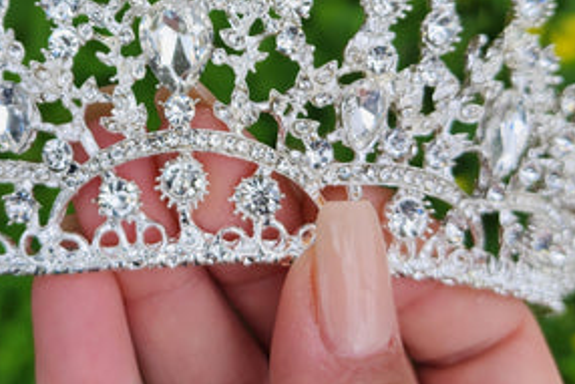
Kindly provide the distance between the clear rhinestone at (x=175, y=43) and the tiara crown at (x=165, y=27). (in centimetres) 0.3
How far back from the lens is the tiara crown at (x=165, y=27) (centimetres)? 20.8
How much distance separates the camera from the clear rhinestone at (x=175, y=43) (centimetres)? 20.9
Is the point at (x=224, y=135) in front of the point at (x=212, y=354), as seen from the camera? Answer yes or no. yes
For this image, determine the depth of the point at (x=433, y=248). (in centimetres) 22.2
